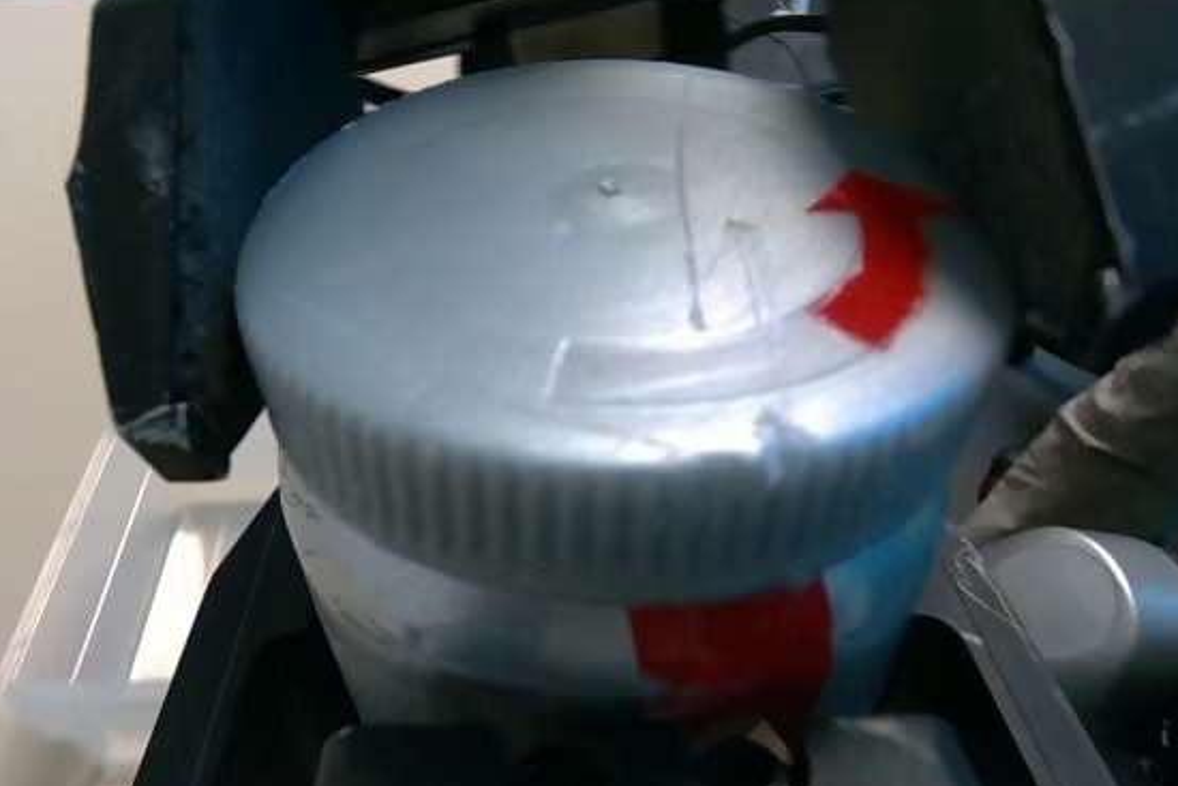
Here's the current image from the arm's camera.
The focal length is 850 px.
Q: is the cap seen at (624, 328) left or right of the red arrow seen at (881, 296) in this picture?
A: left
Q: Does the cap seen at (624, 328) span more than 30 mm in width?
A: yes
